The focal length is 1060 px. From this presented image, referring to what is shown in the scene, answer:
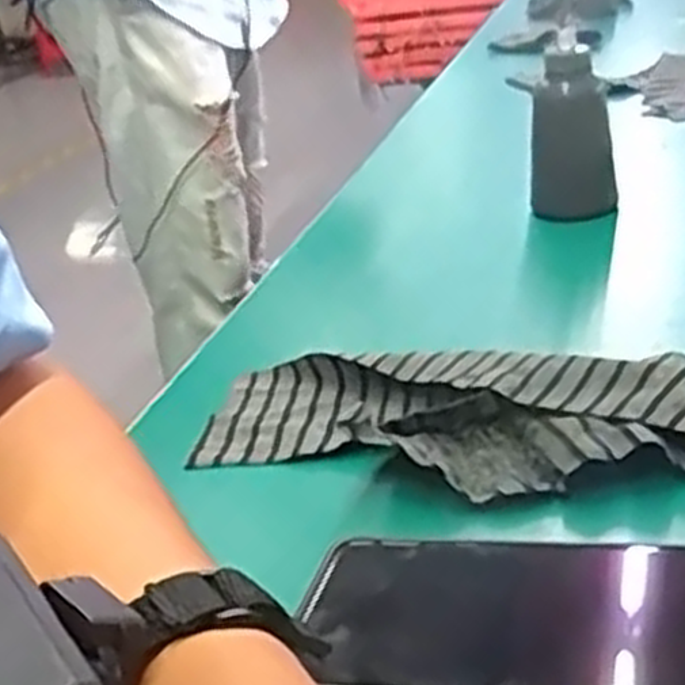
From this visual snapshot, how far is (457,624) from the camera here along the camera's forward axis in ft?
1.10

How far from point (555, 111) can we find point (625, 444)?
0.34 meters

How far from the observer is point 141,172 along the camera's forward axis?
1.40m

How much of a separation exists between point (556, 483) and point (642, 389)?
0.06m

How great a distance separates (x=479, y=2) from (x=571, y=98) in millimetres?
1897

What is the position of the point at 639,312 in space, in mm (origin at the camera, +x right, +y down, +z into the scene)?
(217, -22, 756)

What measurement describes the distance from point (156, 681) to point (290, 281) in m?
1.64

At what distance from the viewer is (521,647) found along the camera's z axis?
1.070ft

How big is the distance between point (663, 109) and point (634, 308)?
0.818 feet

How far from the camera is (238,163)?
1438 mm

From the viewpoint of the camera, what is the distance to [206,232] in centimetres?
142.4

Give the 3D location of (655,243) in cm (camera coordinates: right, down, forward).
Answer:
(23.1, -7.3, 76.6)

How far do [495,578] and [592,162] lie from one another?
0.41 meters

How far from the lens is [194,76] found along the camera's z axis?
1.35 m

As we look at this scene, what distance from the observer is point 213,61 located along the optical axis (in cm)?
138.6

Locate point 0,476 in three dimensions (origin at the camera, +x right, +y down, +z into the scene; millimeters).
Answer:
(-103, 42, 336)

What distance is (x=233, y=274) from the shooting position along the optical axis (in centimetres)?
146.1

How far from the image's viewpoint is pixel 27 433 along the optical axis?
35.4 centimetres
